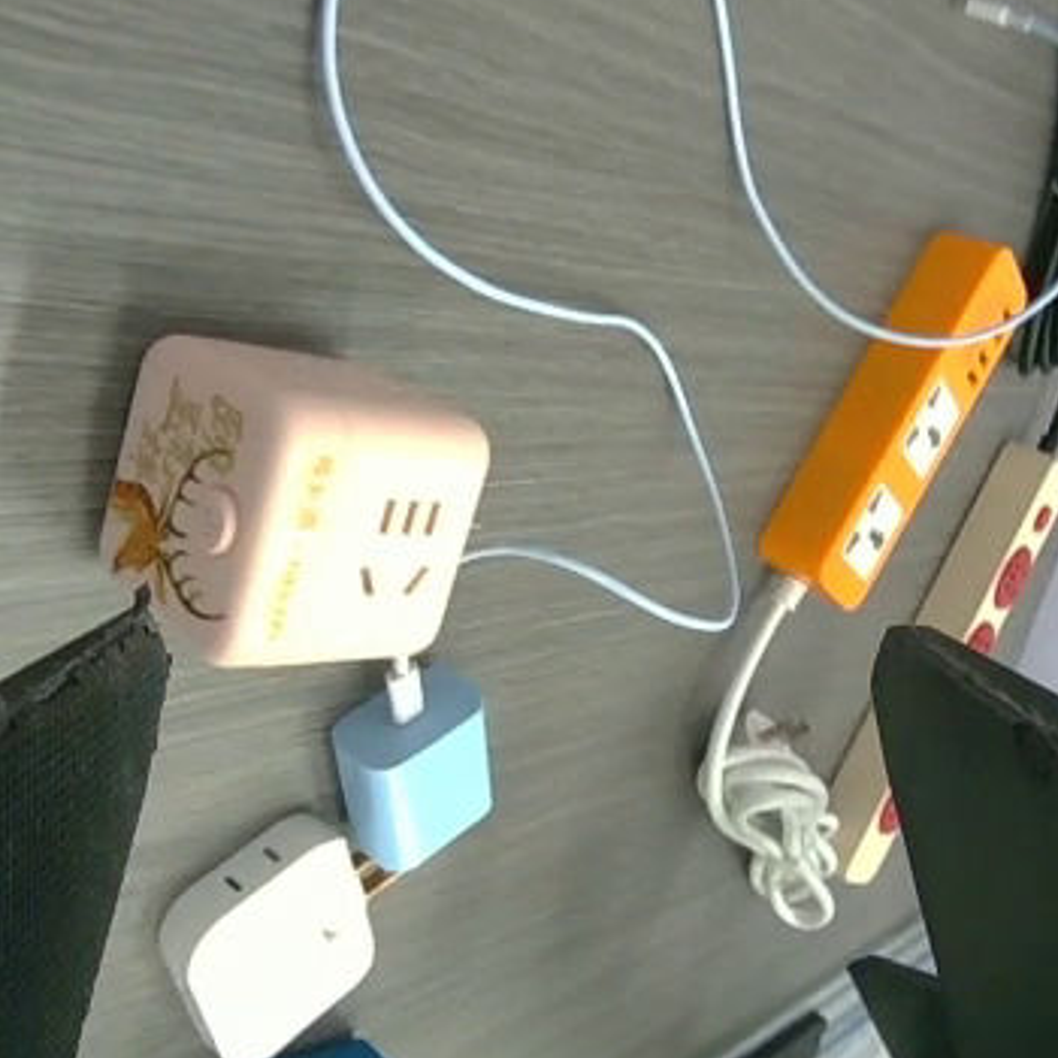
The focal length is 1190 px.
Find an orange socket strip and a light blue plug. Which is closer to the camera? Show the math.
Orange socket strip: at (860, 485), depth ≈ 46.4 cm
Light blue plug: at (415, 778), depth ≈ 33.0 cm
Depths: 33.0 < 46.4
Answer: light blue plug
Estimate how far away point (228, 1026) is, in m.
0.33
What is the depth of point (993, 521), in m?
0.62
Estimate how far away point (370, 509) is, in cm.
23.5
